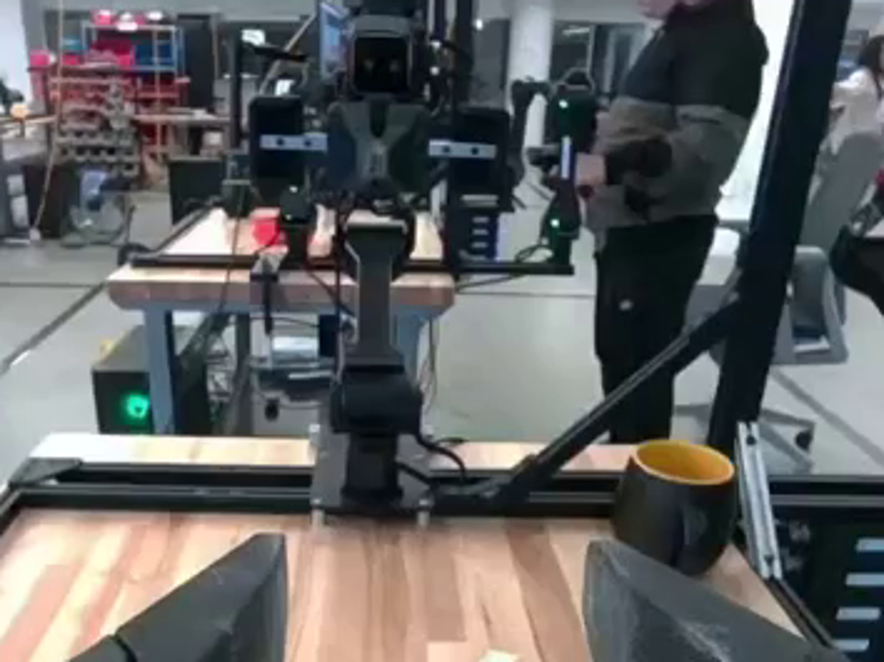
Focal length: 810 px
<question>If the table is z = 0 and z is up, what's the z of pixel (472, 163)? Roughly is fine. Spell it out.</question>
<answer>fourteen inches</answer>
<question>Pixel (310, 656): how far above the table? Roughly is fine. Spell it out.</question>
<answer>zero inches</answer>
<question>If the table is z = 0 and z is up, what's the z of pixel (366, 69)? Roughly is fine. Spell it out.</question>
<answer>sixteen inches</answer>
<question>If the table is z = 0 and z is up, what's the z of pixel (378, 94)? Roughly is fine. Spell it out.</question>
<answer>fifteen inches</answer>
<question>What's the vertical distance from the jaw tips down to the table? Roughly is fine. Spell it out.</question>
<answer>fourteen inches</answer>
